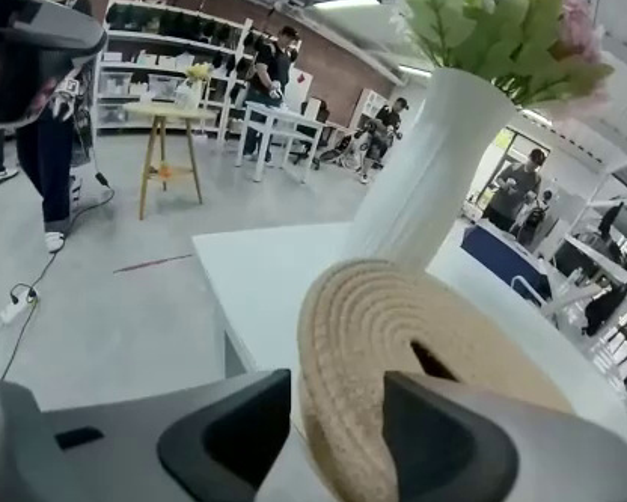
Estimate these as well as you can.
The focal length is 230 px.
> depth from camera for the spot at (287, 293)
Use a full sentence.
From the lens, the spot at (287, 293) is about 0.23 m away.
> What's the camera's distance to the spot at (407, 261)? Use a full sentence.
The distance from the camera to the spot at (407, 261) comes out to 0.19 m.
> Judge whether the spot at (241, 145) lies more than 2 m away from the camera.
Yes
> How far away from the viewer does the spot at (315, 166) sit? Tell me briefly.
The scene depth at the spot at (315, 166) is 3.69 m.
